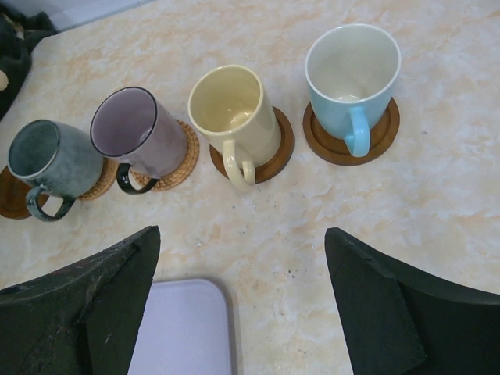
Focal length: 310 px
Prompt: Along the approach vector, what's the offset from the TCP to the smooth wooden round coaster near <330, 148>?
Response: Roughly 18.6 cm.

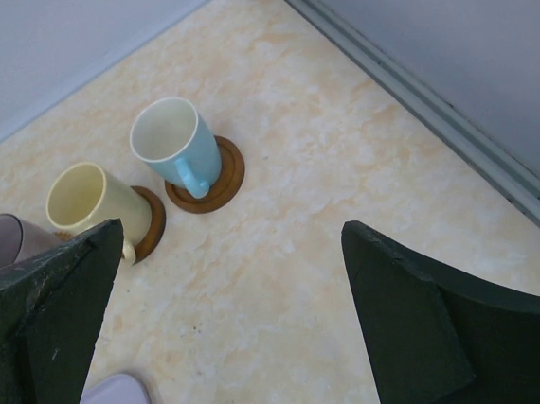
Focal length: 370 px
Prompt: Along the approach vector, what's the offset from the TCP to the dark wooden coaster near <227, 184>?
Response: Roughly 21.1 cm.

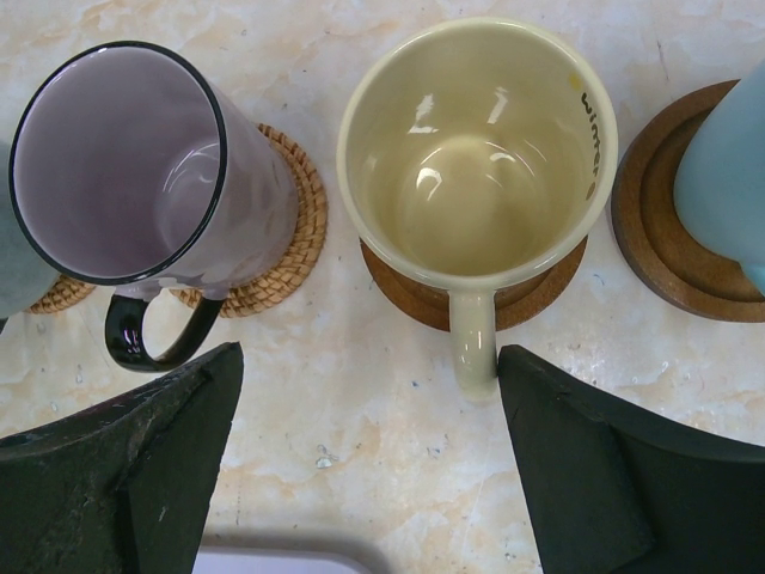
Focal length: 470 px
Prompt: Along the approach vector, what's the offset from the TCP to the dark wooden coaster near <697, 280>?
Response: Roughly 5.7 cm.

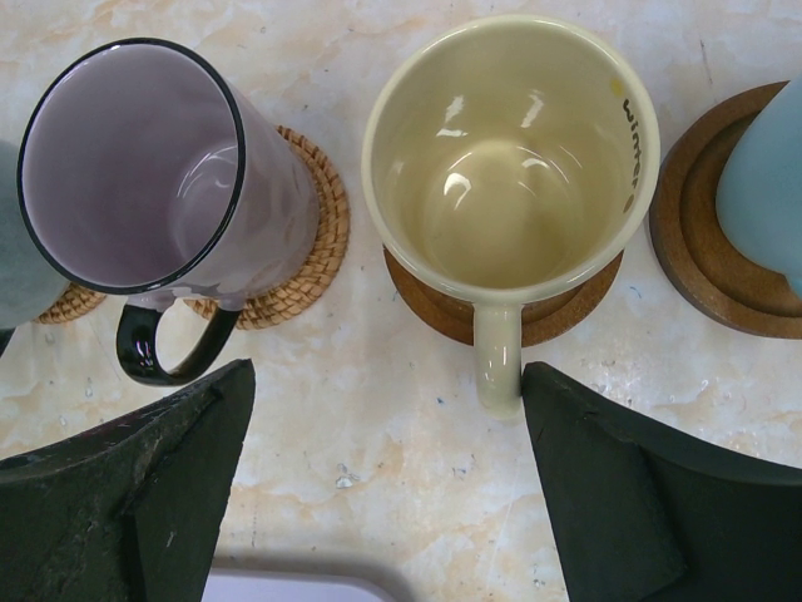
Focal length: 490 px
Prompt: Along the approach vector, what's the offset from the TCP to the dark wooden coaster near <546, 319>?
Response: Roughly 5.5 cm.

